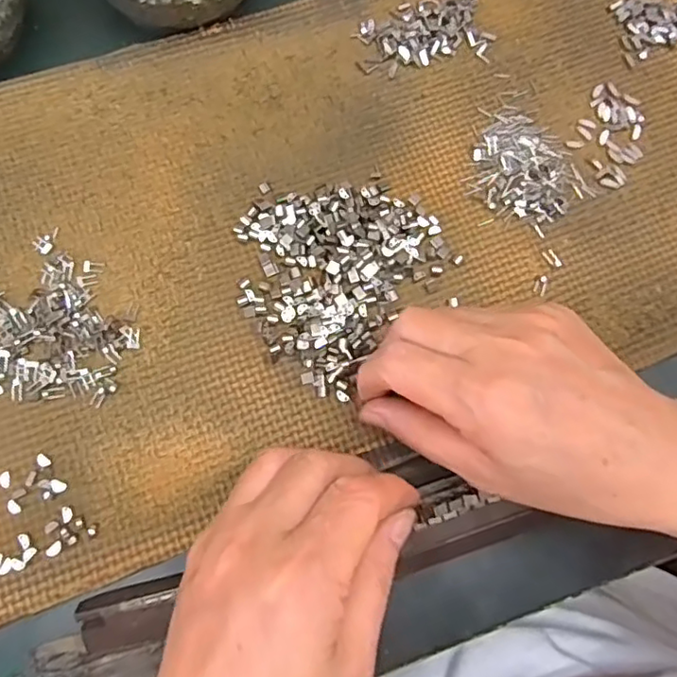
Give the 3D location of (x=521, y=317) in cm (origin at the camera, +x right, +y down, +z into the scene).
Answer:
(7.4, -1.0, 25.5)

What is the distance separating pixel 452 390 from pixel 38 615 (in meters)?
0.21

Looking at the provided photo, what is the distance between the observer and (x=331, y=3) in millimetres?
337

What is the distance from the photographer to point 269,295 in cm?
30.0

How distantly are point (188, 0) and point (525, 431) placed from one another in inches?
10.45

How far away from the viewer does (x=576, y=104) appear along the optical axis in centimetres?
34.6

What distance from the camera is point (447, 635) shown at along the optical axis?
0.992ft

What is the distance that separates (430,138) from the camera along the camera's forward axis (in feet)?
1.09

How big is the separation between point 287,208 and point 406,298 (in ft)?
0.25

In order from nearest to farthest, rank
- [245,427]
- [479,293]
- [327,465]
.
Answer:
[327,465]
[245,427]
[479,293]

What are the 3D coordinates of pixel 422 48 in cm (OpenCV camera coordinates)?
(4.8, -16.9, 33.3)

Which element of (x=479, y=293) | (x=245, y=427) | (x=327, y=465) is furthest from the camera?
(x=479, y=293)

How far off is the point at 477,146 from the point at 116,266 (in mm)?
207

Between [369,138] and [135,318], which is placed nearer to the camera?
[135,318]

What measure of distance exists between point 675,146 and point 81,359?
34.3 cm

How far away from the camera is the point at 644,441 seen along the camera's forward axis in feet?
0.78

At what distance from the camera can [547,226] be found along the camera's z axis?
1.080ft

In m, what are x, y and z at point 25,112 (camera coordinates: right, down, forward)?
(-0.173, -0.125, 0.299)

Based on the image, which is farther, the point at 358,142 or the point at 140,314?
the point at 358,142

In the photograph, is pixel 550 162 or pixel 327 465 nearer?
pixel 327 465

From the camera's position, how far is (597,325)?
32.6cm

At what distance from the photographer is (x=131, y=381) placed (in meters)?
0.29

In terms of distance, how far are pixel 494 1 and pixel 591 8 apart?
59 mm
